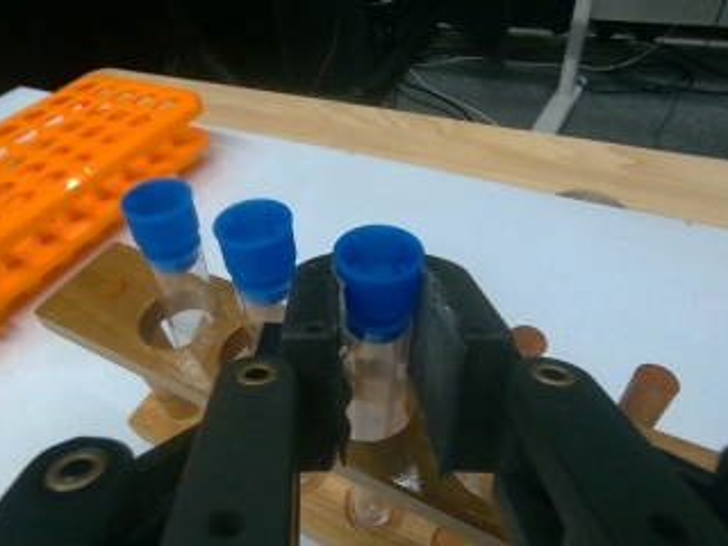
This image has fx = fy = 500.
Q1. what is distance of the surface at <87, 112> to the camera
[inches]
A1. 12.7

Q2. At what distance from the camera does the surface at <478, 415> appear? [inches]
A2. 3.0

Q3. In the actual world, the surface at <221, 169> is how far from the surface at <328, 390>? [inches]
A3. 11.8

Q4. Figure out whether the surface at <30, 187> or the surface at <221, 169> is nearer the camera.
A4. surface at <30, 187>

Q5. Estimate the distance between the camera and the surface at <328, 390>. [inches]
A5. 2.9

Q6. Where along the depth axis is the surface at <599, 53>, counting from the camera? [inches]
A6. 69.1

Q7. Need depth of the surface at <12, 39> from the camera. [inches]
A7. 41.1

